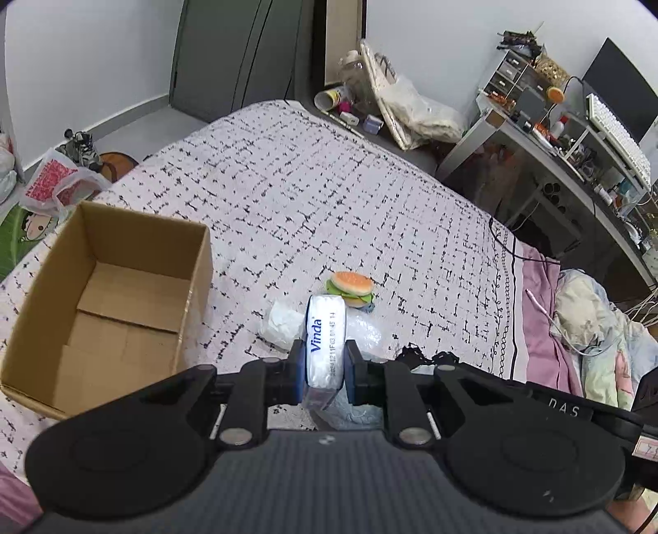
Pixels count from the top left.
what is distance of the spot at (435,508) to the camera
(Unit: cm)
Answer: 3.8 cm, roughly.
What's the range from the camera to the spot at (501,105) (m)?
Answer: Around 0.675 m.
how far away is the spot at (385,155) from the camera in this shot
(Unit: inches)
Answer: Its depth is about 25.5 in.
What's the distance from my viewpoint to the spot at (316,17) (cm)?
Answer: Depth: 61.1 cm.
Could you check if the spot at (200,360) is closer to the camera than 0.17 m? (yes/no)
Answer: no
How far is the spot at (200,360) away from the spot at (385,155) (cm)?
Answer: Best guess: 56.9 cm.
